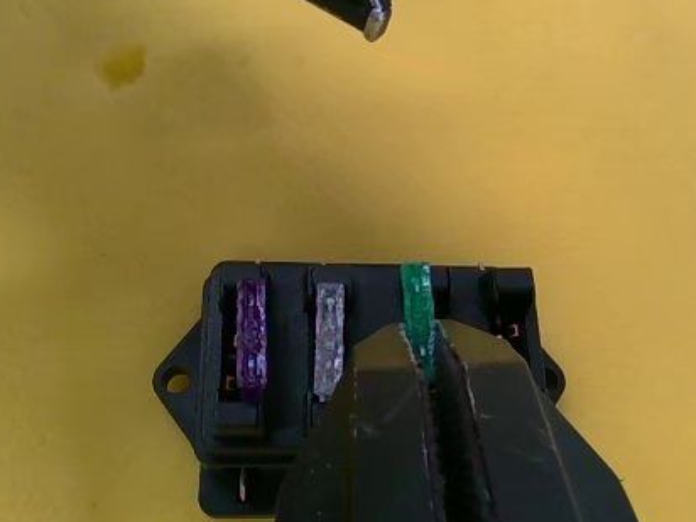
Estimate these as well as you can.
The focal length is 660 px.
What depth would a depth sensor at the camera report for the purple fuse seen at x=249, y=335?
122 mm

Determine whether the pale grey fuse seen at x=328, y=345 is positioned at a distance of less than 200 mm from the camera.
yes

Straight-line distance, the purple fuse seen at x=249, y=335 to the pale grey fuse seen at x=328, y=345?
15 mm

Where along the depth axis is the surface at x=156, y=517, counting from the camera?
122 mm

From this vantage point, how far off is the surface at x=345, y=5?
101 mm

